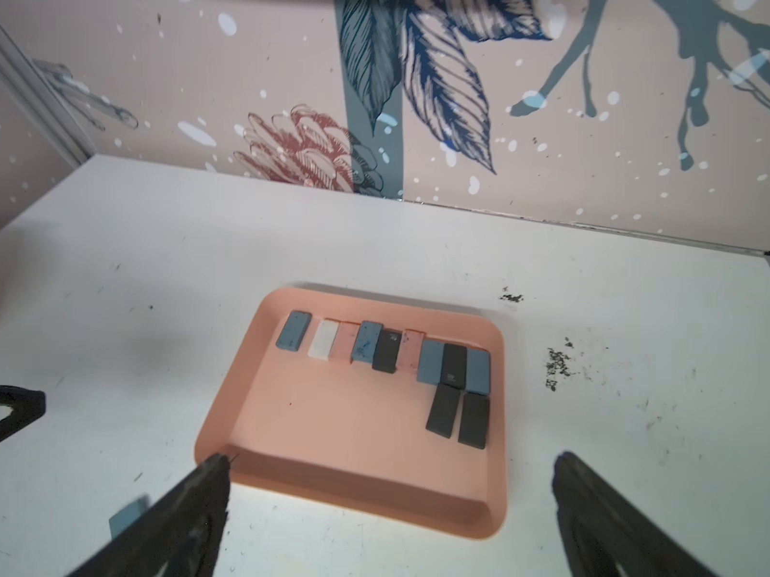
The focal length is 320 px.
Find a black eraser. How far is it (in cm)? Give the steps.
Location: (389, 337)
Edge pixels: (382, 371), (390, 331)
Span in pixels = √((390 - 382)² + (371 - 331)²) = 41 px
Physical span ≈ 4.4 cm
Depth = focal length × physical span / span in pixels = 320 × 4.4 / 41 = 34.3 cm
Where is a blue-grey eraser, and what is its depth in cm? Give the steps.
Location: (299, 319)
Edge pixels: (285, 349), (302, 311)
Span in pixels = √((302 - 285)² + (349 - 311)²) = 42 px
Physical span ≈ 4.6 cm
Depth = focal length × physical span / span in pixels = 320 × 4.6 / 42 = 35.0 cm
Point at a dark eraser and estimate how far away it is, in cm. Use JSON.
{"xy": [443, 409], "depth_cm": 32.5}
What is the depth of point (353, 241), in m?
0.474
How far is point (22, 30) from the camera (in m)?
0.498
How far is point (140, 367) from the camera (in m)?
0.370
